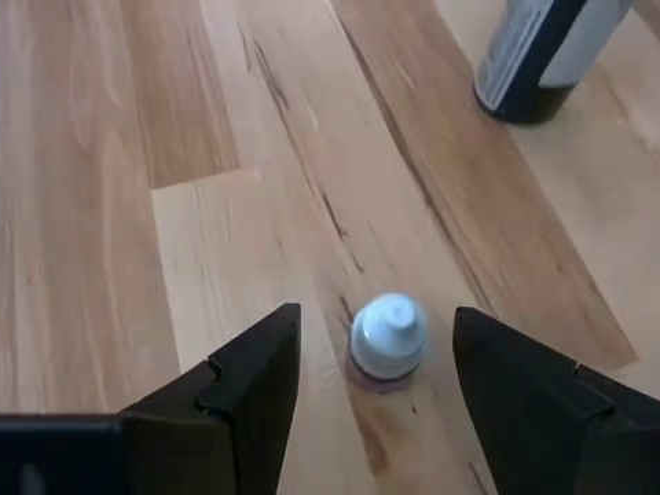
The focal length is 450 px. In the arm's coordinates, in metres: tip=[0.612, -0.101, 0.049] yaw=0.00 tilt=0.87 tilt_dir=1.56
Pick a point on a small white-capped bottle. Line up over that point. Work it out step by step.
Small white-capped bottle: at (387, 338)
Where the gripper would land: (386, 329)
Gap right in the picture ≈ -0.002 m
Gap up in the picture ≈ -0.010 m
Picture right, in the arm's axes = (cos(yaw), sin(yaw)) = (cos(0.00), sin(0.00)) = (1.000, 0.000)
Picture up, in the arm's axes = (-sin(yaw), cos(yaw)) = (0.000, 1.000)
Move = gap right * picture right + gap up * picture up = -0.002 * (1.000, 0.000) + (-0.010) * (0.000, 1.000) = (-0.002, -0.010) m
Goal = tip + move = (0.612, -0.101) + (-0.002, -0.010) = (0.610, -0.111) m
Length of the move = sqrt((-0.002)^2 + (-0.010)^2) = 0.010 m
Lined up already (within 0.02 m)? 0.010 < 0.02, so yes
